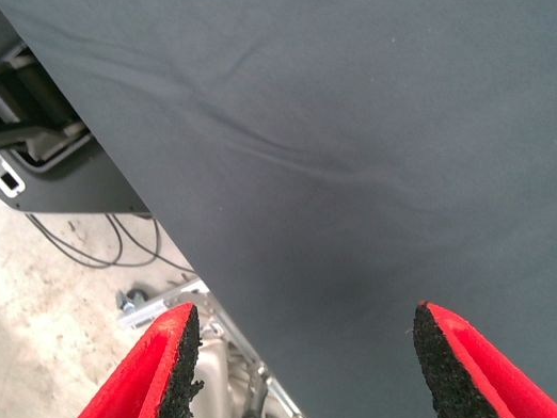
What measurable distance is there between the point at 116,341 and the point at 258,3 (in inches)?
60.75

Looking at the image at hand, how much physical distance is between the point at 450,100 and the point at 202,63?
122 millimetres

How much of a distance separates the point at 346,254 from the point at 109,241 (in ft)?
4.081

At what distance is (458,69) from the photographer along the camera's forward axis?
0.639 feet

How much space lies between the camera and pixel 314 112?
0.208 meters

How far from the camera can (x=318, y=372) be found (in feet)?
0.886

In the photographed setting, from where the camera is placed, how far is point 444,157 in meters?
0.211

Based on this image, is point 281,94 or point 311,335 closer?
point 281,94

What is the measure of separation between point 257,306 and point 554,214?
0.172 m

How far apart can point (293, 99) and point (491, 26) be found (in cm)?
9.4

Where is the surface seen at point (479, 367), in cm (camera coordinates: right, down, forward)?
(3.6, 2.8, 7.3)

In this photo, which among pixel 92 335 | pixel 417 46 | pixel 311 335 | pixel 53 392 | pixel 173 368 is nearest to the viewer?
pixel 173 368

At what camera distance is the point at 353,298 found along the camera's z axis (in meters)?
0.246

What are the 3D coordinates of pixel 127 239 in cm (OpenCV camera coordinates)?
(-48.6, 9.8, 131.5)

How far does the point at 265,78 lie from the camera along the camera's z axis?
0.670 feet

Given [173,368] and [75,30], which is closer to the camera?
[173,368]

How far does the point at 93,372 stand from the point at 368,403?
1.595 meters

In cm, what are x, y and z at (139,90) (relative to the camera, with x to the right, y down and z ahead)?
(-7.2, -6.1, 21.2)

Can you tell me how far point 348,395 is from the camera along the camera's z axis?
0.901ft

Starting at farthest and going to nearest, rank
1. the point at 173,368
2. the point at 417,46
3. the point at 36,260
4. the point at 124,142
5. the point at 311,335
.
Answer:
the point at 36,260
the point at 311,335
the point at 124,142
the point at 417,46
the point at 173,368

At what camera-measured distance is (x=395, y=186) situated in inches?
8.61

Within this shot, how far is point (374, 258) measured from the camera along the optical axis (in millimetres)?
235
